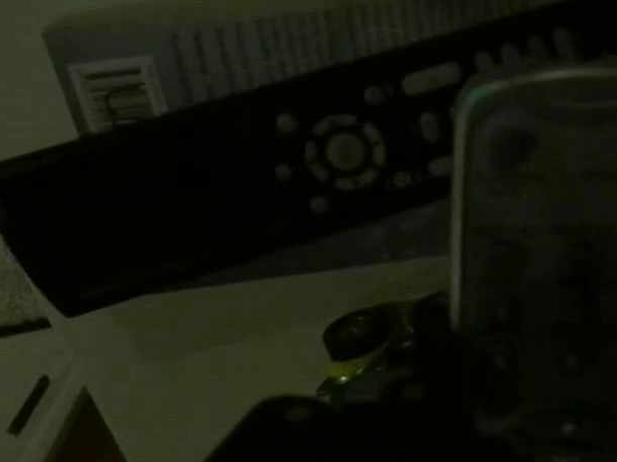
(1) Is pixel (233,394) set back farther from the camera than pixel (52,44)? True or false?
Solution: true
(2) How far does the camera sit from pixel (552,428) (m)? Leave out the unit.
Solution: 0.150
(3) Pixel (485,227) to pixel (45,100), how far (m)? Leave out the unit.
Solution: 0.203
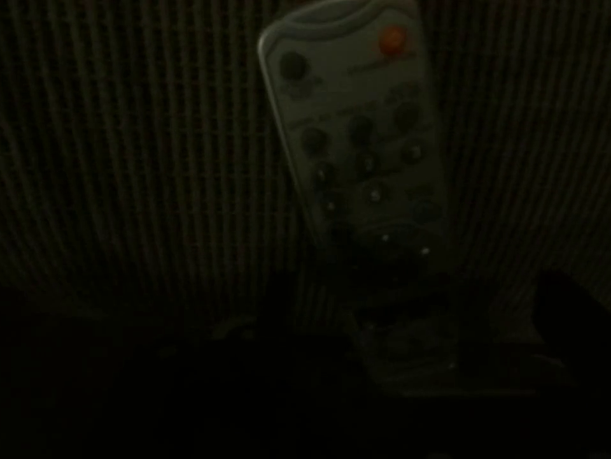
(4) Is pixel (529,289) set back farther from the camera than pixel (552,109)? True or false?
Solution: true
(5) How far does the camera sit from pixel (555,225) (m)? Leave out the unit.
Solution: 0.163
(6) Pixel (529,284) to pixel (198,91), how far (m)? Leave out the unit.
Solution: 0.140
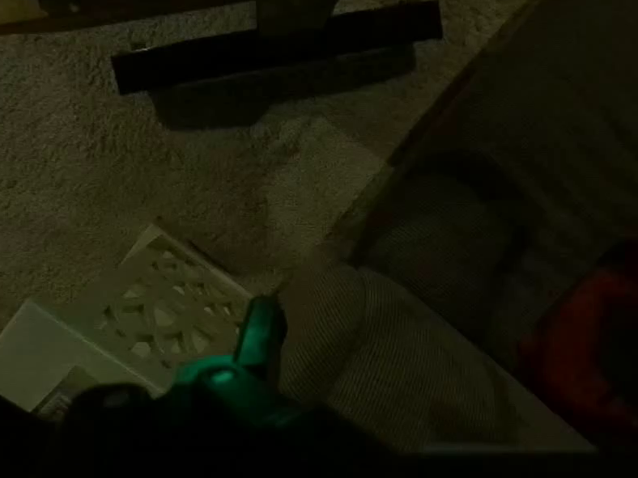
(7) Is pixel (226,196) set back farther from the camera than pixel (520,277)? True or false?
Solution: true
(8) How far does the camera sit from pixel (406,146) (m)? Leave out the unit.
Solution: 1.280
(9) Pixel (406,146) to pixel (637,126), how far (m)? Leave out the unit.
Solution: 0.478
